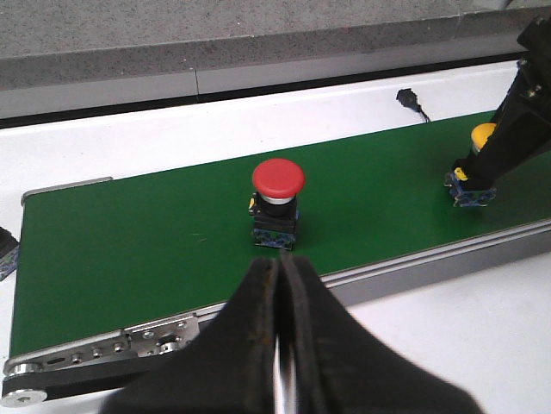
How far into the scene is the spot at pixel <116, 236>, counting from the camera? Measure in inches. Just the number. 14.2
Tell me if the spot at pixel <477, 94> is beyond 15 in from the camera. yes
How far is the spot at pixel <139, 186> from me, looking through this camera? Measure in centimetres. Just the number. 39.7
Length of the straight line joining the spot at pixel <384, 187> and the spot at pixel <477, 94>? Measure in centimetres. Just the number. 32.2
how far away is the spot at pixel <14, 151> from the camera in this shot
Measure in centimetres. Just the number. 51.2
